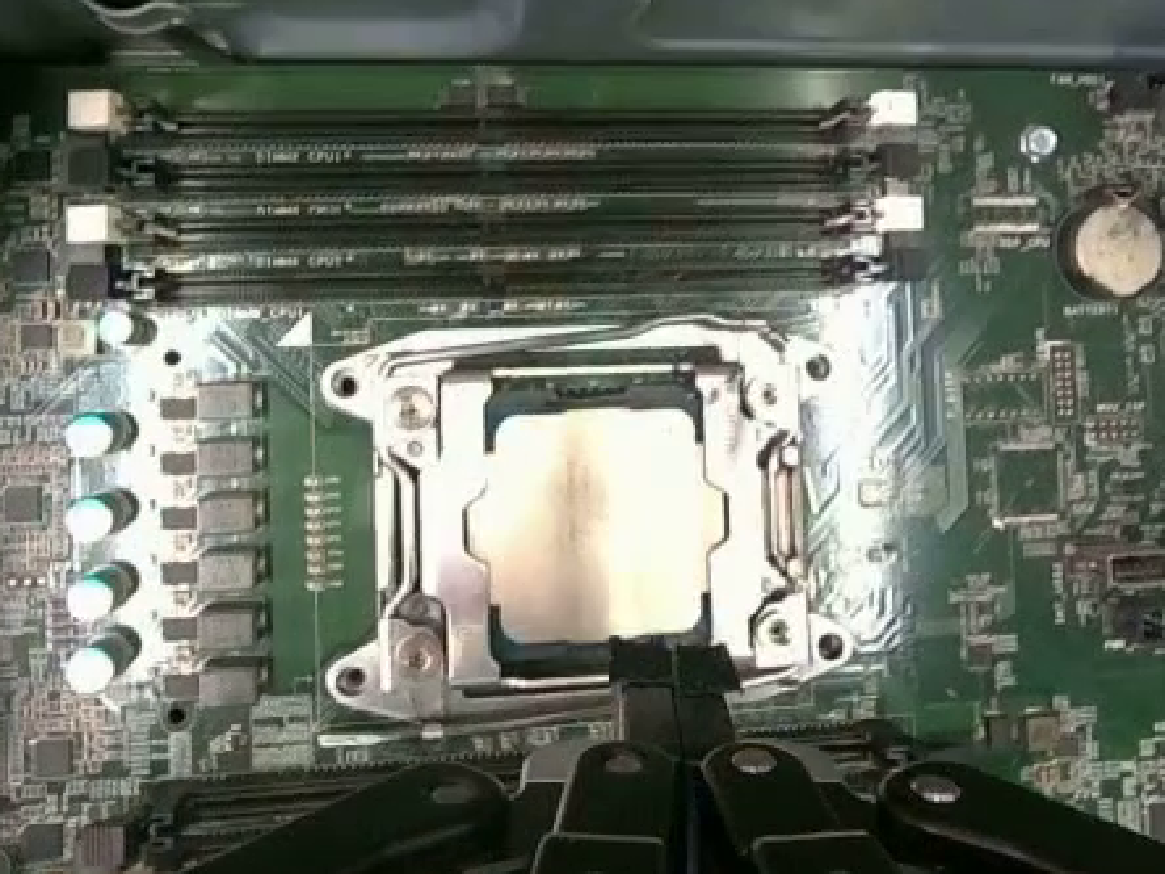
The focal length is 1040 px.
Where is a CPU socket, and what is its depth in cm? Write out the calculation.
Location: (589, 486)
Opposite edges: (376, 529), (801, 507)
Apparent span = √((801 - 376)² + (529 - 507)²) = 426 px
Physical span ≈ 8.3 cm
Distance = focal length · physical span / apparent span = 1040 · 8.3 / 426 = 20.3 cm
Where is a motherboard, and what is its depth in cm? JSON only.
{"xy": [250, 429], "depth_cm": 19.9}
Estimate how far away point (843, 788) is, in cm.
11.0
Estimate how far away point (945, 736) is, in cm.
21.4
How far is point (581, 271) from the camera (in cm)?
20.9
